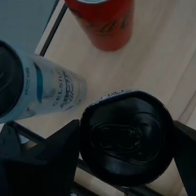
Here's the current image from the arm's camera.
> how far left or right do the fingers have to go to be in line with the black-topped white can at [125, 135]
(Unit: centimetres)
Left by 0.3 centimeters.
